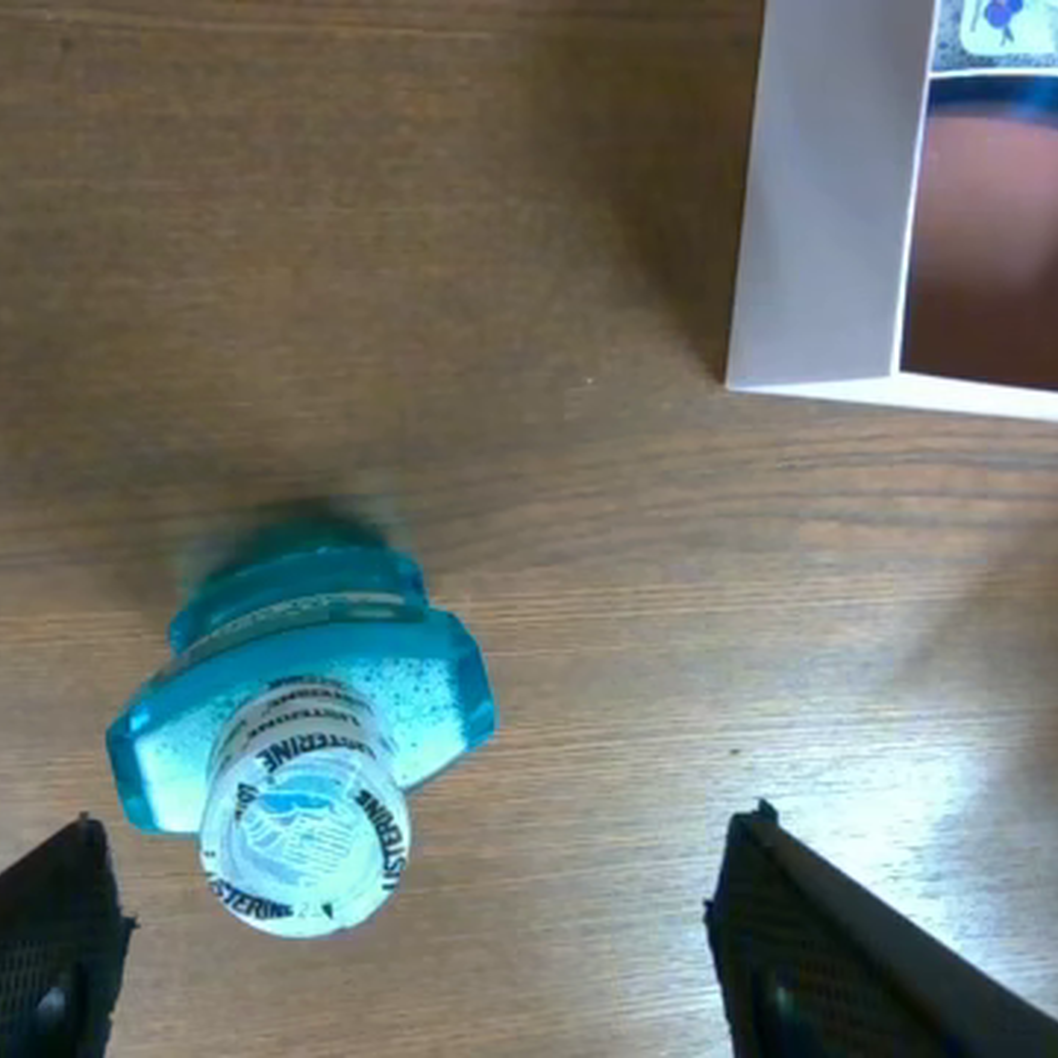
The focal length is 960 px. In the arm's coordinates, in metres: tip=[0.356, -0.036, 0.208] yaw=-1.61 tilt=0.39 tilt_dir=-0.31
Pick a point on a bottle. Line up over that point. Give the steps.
Bottle: at (315, 703)
Going straight down, the gripper lands at: (380, 716)
Error right in the image ≈ -0.010 m
Error up in the image ≈ 0.001 m
Image right, in the arm's axes = (cos(yaw), sin(yaw)) = (cos(-1.61), sin(-1.61)) = (-0.039, -0.999)
Image up, in the arm's axes = (-sin(yaw), cos(yaw)) = (0.999, -0.039)
Move = error right × image right + error up × image up = -0.010 × (-0.039, -0.999) + 0.001 × (0.999, -0.039) = (0.001, 0.010) m
Goal = tip + move = (0.356, -0.036) + (0.001, 0.010) = (0.357, -0.026) m
Distance to move = √(0.001² + 0.010²) = 0.010 m
Lined up already (within 0.02 m)? 0.010 < 0.02, so yes
